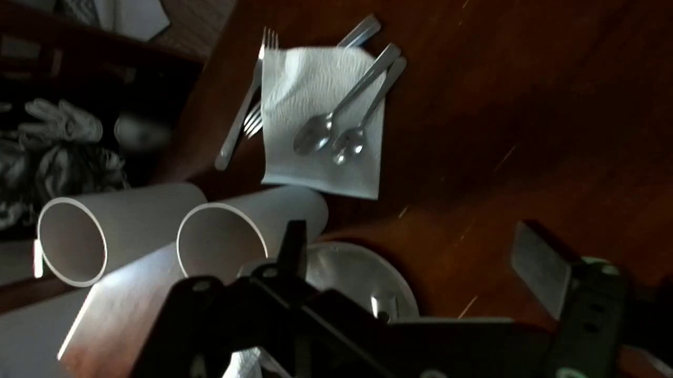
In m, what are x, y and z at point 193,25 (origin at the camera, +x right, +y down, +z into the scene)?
(-0.546, -0.625, 1.455)

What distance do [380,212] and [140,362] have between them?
0.376m

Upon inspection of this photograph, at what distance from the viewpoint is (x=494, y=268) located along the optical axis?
1.352 feet

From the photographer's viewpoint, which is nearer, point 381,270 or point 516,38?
point 516,38

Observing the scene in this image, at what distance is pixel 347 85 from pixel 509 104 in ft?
0.553

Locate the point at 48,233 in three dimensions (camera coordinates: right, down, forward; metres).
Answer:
(-0.288, 0.042, 0.384)

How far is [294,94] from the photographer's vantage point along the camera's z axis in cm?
45.2

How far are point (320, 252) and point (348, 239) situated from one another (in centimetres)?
3.8

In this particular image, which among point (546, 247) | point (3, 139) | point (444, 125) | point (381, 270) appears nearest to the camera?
point (546, 247)

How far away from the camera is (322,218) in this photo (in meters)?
0.452

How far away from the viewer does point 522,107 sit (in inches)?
14.87

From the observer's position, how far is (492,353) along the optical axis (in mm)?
86

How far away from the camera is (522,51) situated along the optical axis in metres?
0.370

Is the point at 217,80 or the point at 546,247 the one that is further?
the point at 217,80

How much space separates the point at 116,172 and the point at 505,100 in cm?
57.2

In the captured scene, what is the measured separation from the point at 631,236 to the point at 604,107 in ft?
0.408

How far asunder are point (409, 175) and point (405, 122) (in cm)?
5.9

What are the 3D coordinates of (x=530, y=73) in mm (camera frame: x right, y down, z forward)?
(185, -114, 370)

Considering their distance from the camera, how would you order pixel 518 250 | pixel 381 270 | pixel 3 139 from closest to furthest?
pixel 518 250
pixel 381 270
pixel 3 139

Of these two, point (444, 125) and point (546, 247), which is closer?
point (546, 247)

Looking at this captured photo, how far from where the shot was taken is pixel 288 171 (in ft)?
1.557

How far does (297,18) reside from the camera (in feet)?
1.445

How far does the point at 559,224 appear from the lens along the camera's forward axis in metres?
0.384
